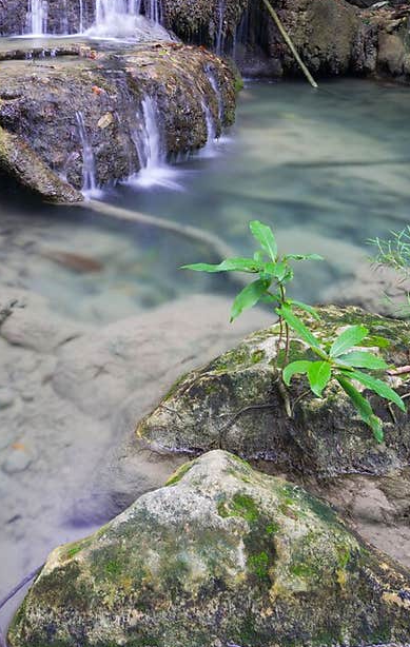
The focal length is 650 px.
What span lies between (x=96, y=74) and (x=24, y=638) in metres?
4.08

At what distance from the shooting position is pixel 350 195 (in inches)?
192

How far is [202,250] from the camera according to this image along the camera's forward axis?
12.7 ft

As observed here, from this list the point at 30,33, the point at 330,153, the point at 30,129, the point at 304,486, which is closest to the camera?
the point at 304,486

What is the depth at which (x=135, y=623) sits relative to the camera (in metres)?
1.65

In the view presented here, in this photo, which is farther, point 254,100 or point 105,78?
point 254,100

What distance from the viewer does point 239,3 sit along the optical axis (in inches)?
320

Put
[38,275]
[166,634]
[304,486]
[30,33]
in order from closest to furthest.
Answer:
[166,634], [304,486], [38,275], [30,33]

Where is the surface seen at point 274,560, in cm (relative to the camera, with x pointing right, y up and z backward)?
(15, -52, -169)

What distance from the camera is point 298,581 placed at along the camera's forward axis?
167cm

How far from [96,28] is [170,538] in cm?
683

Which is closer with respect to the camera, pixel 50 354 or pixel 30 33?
pixel 50 354

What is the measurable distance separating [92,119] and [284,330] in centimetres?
292

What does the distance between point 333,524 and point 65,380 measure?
1258 mm

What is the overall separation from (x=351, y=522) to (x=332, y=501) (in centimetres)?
8

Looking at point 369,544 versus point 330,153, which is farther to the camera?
point 330,153

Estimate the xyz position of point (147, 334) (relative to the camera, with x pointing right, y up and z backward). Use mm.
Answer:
(-264, -25, -2998)

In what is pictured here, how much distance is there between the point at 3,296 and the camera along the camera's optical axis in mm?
3172

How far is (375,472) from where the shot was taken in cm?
219

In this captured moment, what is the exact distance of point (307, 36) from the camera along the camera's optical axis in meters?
8.44

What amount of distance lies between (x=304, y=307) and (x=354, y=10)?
7.79m

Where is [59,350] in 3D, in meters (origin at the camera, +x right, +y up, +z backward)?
(-0.62, -0.09, -2.84)

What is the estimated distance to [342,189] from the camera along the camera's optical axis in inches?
197
